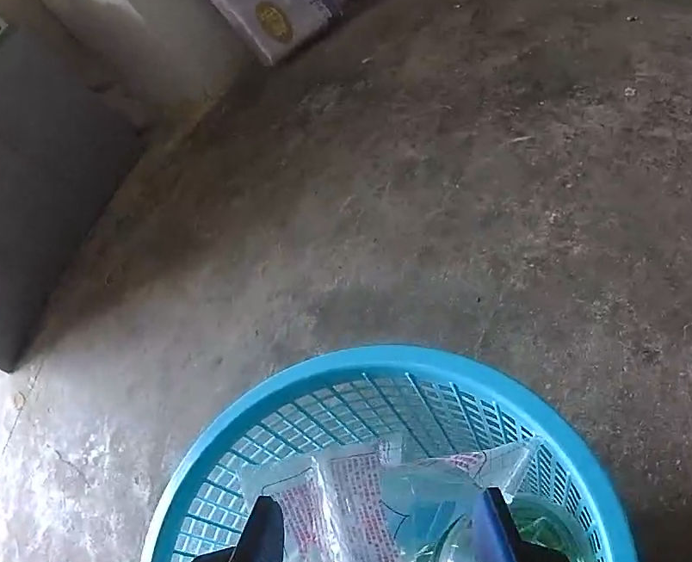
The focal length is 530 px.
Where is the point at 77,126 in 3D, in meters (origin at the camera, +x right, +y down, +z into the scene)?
(-0.531, -0.330, 0.939)

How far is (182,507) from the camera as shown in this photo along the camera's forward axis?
0.858ft

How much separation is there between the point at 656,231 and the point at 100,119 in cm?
99.9

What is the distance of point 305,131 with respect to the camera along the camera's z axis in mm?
806

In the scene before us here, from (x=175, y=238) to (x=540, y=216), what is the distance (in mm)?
549

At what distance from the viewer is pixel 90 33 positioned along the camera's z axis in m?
0.96

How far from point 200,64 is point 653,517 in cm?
106.3

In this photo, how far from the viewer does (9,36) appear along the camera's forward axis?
0.80 metres

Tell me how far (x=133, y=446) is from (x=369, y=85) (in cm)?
62.5

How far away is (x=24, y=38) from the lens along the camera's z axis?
799mm

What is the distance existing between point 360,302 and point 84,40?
925mm

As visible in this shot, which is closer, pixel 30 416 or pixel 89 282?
pixel 30 416

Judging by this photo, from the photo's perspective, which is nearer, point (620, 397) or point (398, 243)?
point (620, 397)

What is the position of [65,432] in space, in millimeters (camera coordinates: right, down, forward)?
(-426, 209, 697)

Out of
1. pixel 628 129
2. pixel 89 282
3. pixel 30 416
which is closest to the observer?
pixel 628 129

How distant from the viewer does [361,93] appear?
2.621 ft

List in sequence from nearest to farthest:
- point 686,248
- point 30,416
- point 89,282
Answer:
point 686,248, point 30,416, point 89,282

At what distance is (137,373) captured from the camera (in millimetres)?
677

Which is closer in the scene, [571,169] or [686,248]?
[686,248]

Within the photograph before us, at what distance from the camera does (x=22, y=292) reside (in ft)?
2.95

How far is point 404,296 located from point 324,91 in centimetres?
47.3

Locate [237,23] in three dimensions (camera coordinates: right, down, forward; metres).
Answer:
(-0.208, -0.504, 0.928)

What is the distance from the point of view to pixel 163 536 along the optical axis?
0.25 meters
